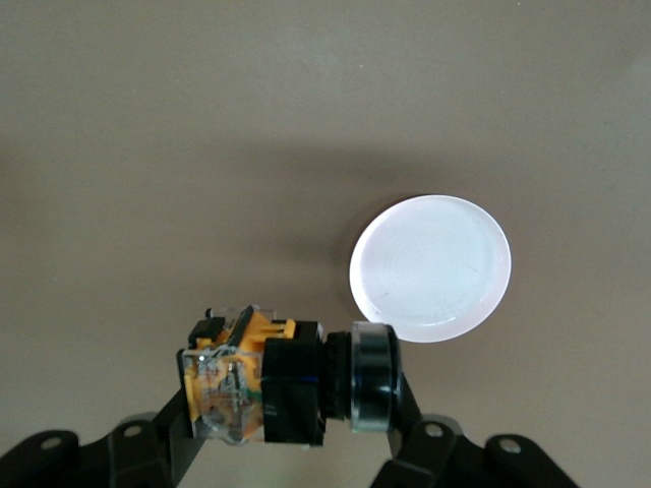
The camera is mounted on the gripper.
> Say which is nearer to the lens: the spot at pixel column 261, row 363 or the spot at pixel column 321, row 103.
spot at pixel column 261, row 363
> Say which is nearer to the lens: the spot at pixel column 231, row 469 or the spot at pixel column 117, row 29.
spot at pixel column 117, row 29
> Say which is nearer to the lens: the spot at pixel column 287, row 354 or the spot at pixel column 375, row 169.
spot at pixel column 287, row 354
> What is the direct line distance between the spot at pixel column 560, row 421 and the spot at pixel column 287, row 354, in cm? A rough figure will do.
57
> How far back from the lens is the spot at pixel column 560, row 421, in cm? A rough figure will do.
53
